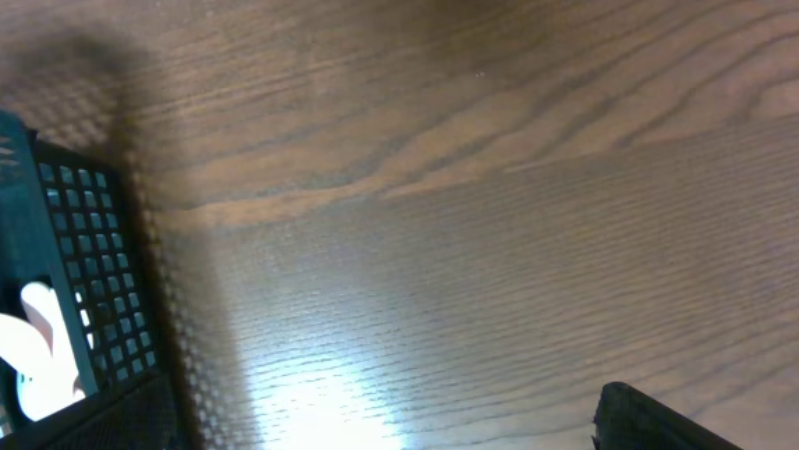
| the basket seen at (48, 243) camera distance | 20 cm. |
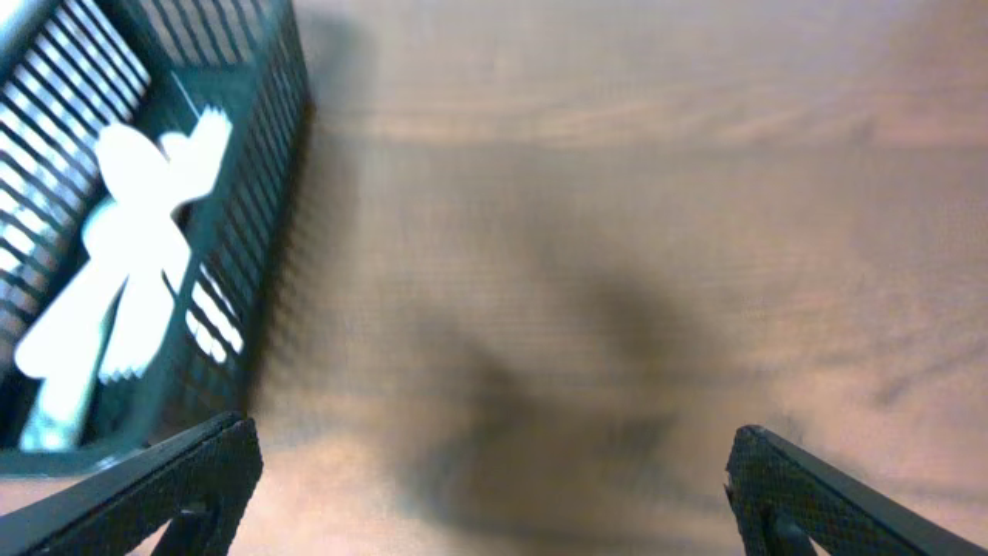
| the basket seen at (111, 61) camera distance | 30 cm. |
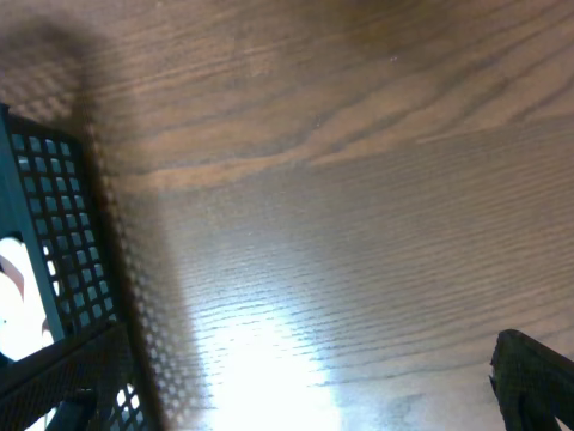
| the basket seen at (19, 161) camera distance | 21 cm. |
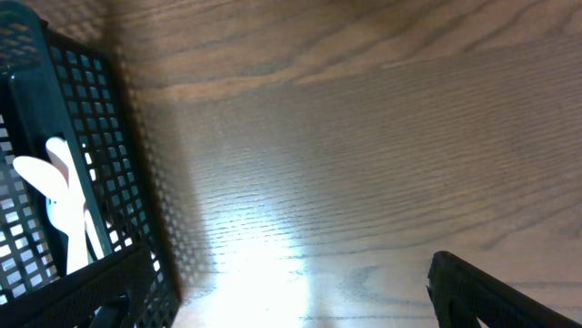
| the basket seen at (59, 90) camera distance | 19 cm. |
